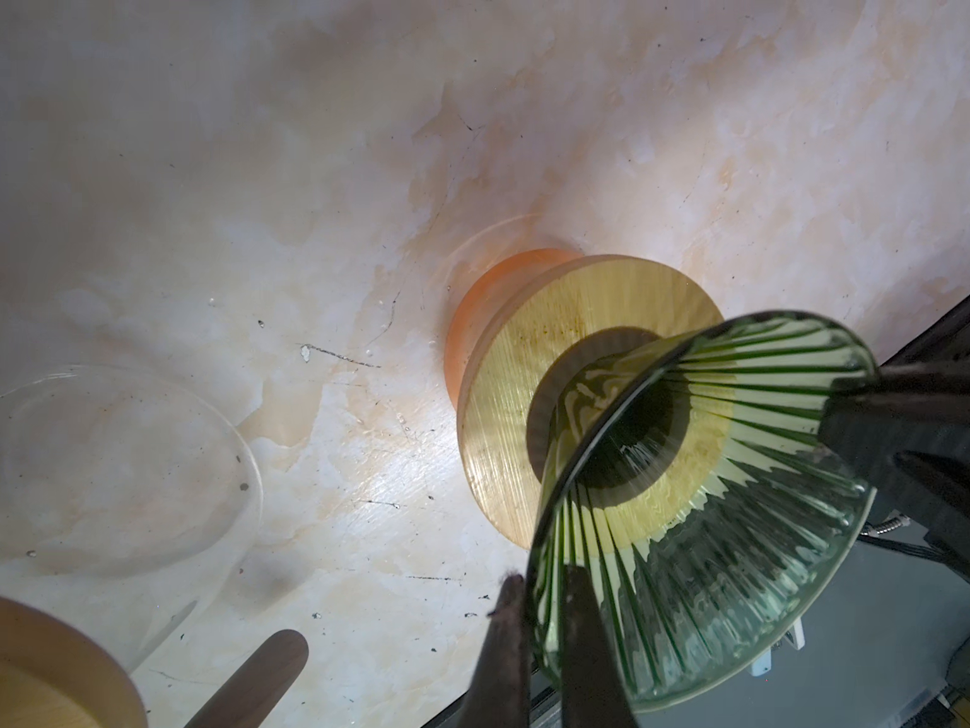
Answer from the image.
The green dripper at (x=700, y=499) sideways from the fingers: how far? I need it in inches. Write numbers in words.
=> right two inches
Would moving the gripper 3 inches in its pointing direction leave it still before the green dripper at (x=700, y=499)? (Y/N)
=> N
